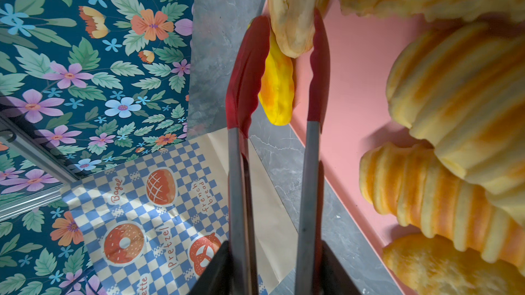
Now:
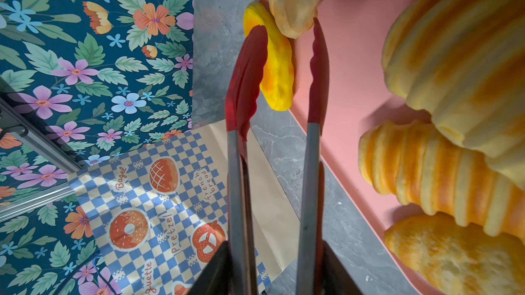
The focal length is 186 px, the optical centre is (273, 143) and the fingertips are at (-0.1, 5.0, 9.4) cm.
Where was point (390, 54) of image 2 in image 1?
[394, 85]
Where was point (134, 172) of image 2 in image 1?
[131, 184]
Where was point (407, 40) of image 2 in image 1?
[413, 74]
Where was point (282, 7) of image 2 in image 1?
[283, 27]
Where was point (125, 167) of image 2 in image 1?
[122, 178]
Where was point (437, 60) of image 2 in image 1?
[442, 97]
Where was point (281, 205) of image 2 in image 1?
[279, 215]
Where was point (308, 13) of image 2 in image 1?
[306, 38]
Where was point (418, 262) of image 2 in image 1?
[417, 282]
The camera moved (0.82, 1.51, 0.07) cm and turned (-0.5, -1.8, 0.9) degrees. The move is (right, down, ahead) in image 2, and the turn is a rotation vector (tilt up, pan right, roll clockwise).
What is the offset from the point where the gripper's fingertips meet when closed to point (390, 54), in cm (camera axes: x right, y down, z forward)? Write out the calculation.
Same point in image 1: (394, 85)
Lens distortion: small
With the camera's turn undone = (394, 85) rotated by (0.5, 1.8, -0.9) degrees = (402, 80)
Shift in y = 80 - 54 = 26 px
Pixels from centre = 80 - 143 = -63 px
Depth = (focal length * move down - pixels from centre * move ahead) / shift = (186 * 1.51 - (-63) * 0.07) / 26 = (280.86 - (-4.41)) / 26 = 285.27 / 26 = 11.0 cm
Right of the camera ~ 6.9 cm
Down from the camera ~ -5.0 cm
From the fingertips = (right, down, depth) - fingertips = (6.9, -5.0, 11.0) - (-0.1, 5.0, 9.4) = (7.0, -10.0, 1.6) cm
Would the fingertips close on that exact spot? no
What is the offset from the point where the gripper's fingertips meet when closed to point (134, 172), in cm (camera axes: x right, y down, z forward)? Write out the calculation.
Same point in image 1: (131, 184)
Lens distortion: small, but non-square pixels can throw off triangulation
Estimated depth ~ 25.9 cm
Right of the camera ~ -19.5 cm
Down from the camera ~ 3.9 cm
From the fingertips = (right, down, depth) - fingertips = (-19.5, 3.9, 25.9) - (-0.1, 5.0, 9.4) = (-19.4, -1.1, 16.5) cm
Would the fingertips close on that exact spot? no
